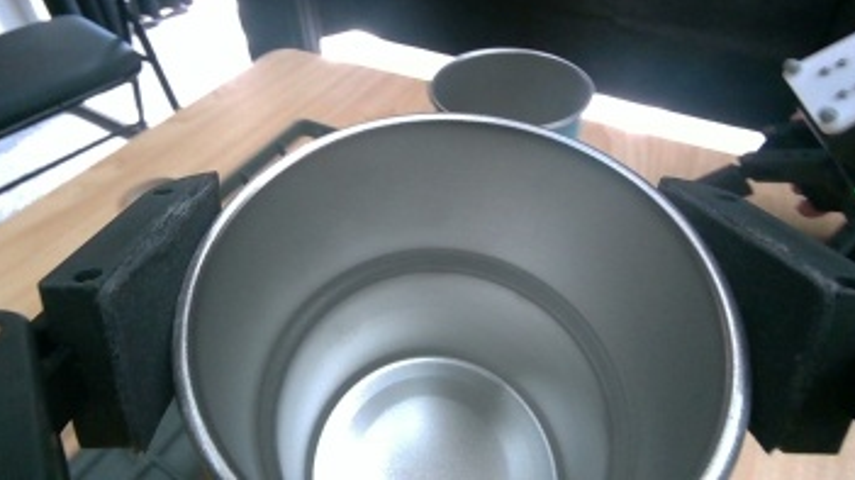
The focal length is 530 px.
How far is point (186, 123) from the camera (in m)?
0.485
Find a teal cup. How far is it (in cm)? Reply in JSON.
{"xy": [510, 86], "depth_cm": 31.5}
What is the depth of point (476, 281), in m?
0.105
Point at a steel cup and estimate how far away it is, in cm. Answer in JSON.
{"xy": [454, 308], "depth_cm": 10.9}
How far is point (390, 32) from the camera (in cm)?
154.5
